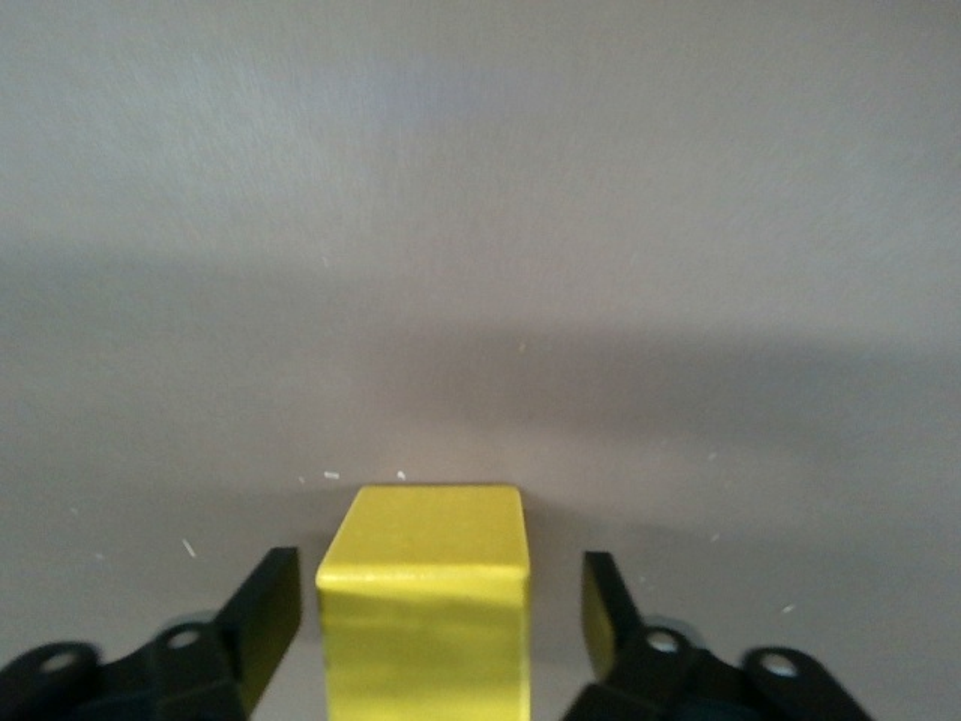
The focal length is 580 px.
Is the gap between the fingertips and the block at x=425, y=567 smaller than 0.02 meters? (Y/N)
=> N
